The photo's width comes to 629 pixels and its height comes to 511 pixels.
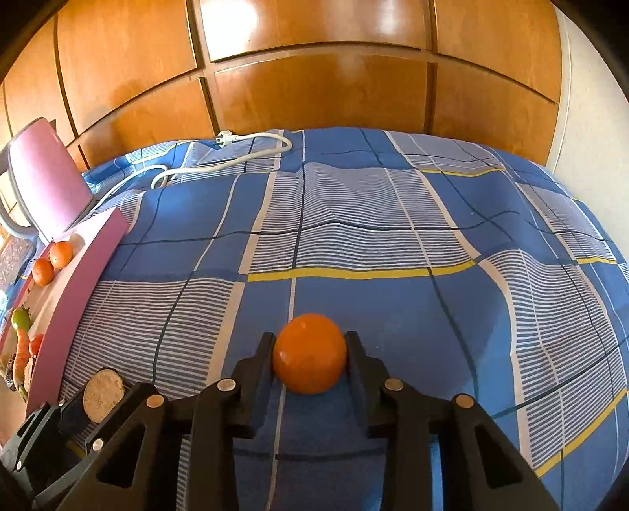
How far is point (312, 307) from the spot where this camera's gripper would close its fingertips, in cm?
2.1

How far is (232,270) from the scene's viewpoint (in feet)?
0.553

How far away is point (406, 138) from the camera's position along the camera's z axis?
317 millimetres

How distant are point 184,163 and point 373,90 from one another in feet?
1.118

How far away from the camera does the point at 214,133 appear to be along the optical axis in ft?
1.224

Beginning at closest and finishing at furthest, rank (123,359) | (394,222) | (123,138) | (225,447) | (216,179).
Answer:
(225,447) < (123,359) < (394,222) < (216,179) < (123,138)

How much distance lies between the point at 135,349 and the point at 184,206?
0.544 feet

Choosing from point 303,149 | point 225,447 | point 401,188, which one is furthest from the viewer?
point 303,149

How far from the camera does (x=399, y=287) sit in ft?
0.478

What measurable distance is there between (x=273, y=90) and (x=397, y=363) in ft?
1.386

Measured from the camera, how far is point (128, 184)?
33.1 centimetres

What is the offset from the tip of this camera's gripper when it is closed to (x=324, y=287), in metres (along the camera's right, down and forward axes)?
(0.009, -0.028, 0.022)

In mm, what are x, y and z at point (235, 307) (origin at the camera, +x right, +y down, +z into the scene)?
(-46, 21, 146)

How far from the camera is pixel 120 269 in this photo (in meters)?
0.184

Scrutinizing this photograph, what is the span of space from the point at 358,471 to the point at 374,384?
4.5cm

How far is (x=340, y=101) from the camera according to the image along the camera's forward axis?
0.332m

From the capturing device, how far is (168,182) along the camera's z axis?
0.258 m

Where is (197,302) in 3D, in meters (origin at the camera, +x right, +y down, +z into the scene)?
(-0.075, 0.019, 0.150)

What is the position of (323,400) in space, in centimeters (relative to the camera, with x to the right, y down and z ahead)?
(0.7, 6.0, 10.3)

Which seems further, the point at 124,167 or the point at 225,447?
the point at 124,167

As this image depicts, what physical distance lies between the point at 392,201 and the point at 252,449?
217mm

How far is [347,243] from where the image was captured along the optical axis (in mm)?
176

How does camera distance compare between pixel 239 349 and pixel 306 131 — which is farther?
pixel 306 131

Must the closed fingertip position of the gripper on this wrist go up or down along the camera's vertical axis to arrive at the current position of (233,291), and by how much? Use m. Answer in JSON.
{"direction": "up", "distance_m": 0.025}

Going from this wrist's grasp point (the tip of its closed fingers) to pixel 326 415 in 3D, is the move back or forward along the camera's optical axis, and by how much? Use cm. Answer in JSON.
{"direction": "back", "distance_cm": 3.1}

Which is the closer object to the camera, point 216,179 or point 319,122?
point 216,179

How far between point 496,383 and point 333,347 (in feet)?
0.283
